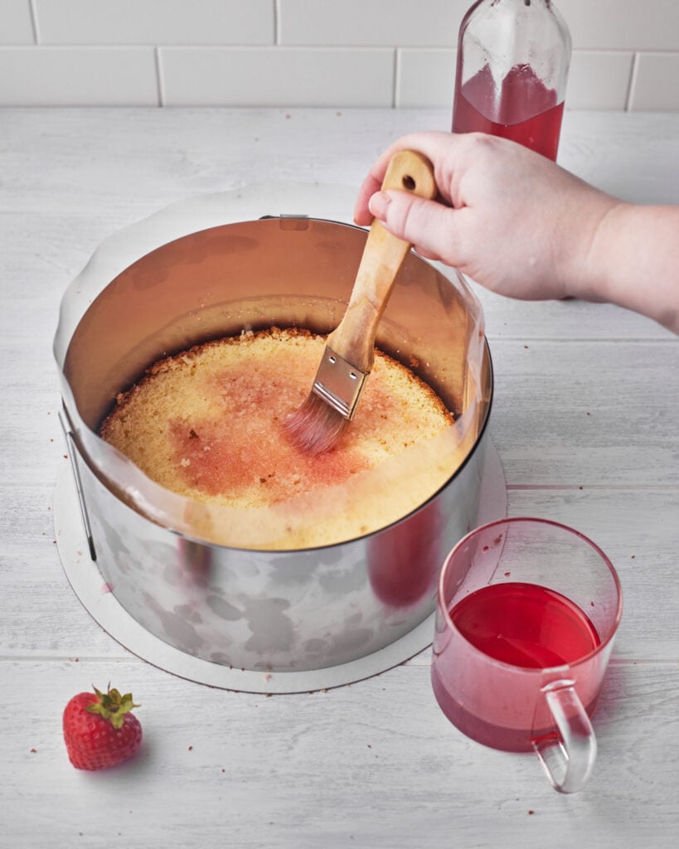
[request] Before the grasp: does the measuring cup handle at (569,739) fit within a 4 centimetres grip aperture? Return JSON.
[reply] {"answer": true}
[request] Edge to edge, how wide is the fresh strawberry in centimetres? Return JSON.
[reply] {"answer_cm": 3.5}
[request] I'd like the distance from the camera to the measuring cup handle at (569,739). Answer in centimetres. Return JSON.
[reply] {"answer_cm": 59.5}
